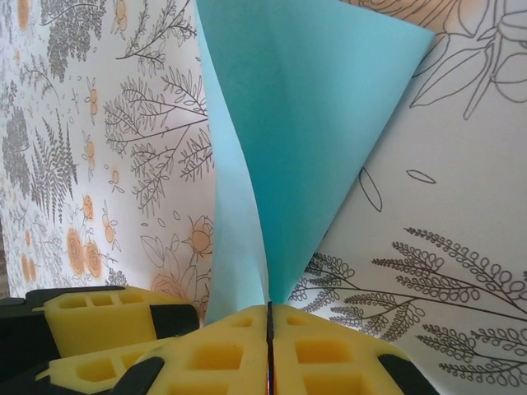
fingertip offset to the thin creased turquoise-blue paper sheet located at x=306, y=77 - Right: 1.1 cm, then up: 6.4 cm, then forward: 3.3 cm.
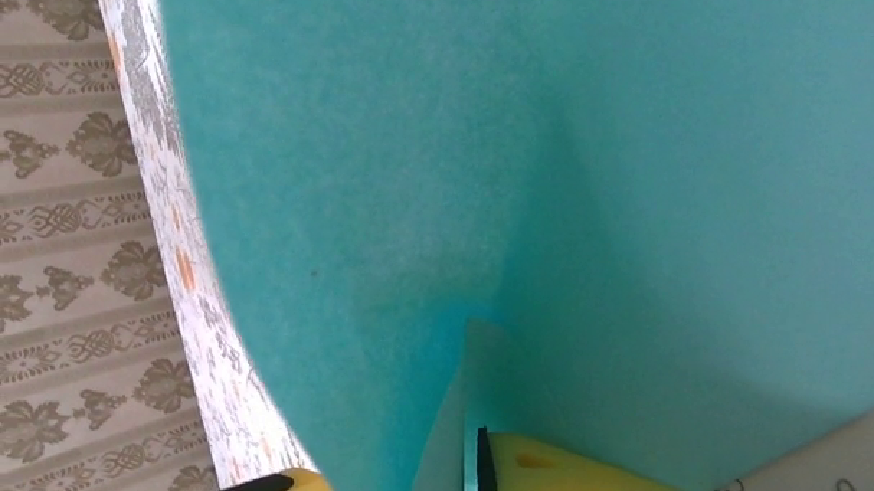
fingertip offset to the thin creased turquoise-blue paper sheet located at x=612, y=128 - Right: 1.6 cm, then up: 5.6 cm, then back: 0.6 cm.
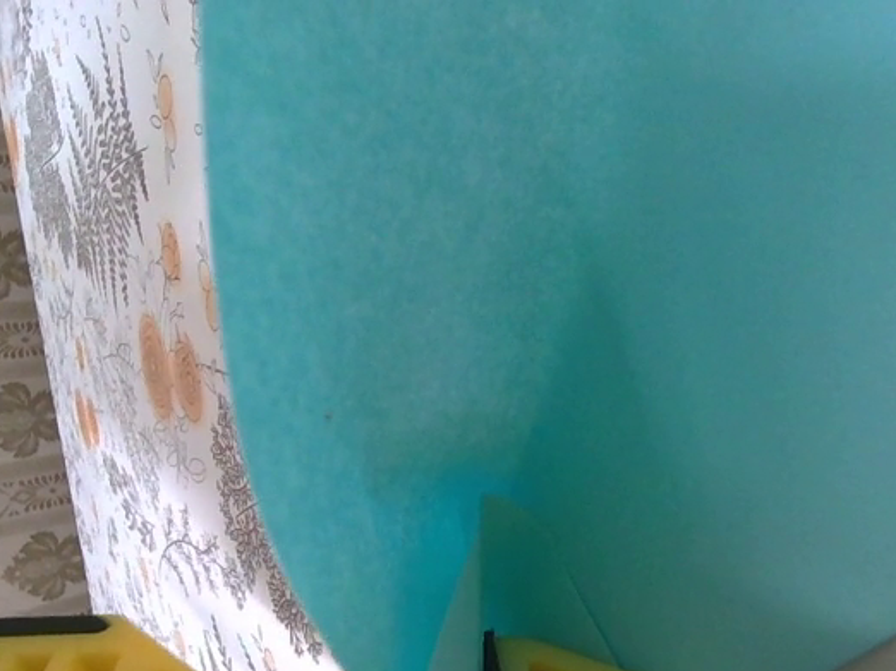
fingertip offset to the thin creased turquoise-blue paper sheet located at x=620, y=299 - Right: 1.4 cm, then up: 5.3 cm, then back: 0.2 cm.
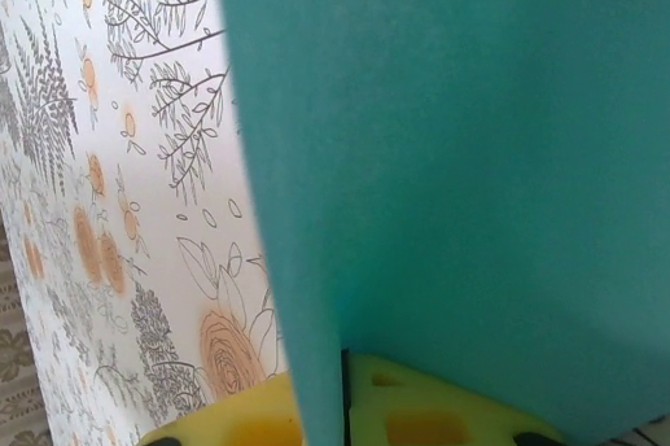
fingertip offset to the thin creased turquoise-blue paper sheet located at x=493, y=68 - Right: 1.8 cm, then up: 5.8 cm, then back: 0.5 cm.
